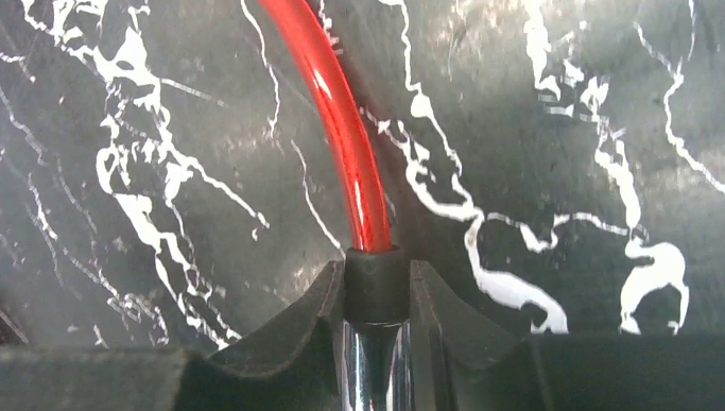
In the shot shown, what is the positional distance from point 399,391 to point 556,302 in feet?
0.200

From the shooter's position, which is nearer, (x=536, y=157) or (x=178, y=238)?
(x=536, y=157)

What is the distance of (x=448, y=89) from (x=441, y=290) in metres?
0.069

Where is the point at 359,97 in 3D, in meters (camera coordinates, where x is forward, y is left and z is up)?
(0.160, 0.001, 0.037)

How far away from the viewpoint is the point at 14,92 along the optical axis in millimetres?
223

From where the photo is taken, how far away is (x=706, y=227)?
131 millimetres

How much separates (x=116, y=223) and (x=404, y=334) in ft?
0.510

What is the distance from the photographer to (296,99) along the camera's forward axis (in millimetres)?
169

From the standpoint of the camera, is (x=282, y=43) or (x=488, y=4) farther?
(x=282, y=43)

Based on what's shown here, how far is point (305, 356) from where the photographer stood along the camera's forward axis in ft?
0.243

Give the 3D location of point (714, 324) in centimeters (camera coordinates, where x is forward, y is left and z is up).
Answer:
(13.7, -11.0, -3.7)

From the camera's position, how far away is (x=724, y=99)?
12.1 cm

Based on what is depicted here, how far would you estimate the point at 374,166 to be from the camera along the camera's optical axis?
0.148m

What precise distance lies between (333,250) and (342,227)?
0.035 feet

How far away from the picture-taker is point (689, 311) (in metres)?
0.138

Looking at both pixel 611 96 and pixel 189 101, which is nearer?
pixel 611 96

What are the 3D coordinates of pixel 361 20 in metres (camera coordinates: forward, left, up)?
(0.153, 0.000, 0.061)

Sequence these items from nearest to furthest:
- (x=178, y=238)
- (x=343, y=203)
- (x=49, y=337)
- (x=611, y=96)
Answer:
(x=611, y=96) < (x=343, y=203) < (x=178, y=238) < (x=49, y=337)

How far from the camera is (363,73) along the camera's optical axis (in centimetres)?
15.7

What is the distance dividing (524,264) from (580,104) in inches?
2.17

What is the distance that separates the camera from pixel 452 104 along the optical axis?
0.149 m

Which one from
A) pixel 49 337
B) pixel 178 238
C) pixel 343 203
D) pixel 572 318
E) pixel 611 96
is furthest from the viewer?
pixel 49 337

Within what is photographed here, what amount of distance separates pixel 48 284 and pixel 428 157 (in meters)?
0.222
